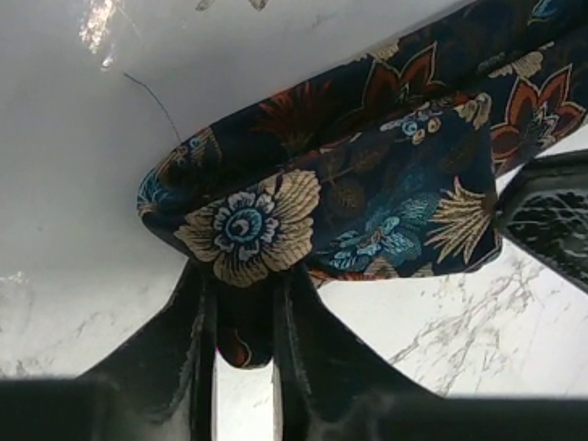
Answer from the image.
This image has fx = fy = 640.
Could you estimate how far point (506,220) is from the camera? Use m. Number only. 0.122
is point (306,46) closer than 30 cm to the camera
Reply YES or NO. YES.
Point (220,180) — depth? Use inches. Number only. 5.5
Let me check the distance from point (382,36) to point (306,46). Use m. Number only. 0.021
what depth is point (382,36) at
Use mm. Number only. 153
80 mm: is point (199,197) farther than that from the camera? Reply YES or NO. YES.
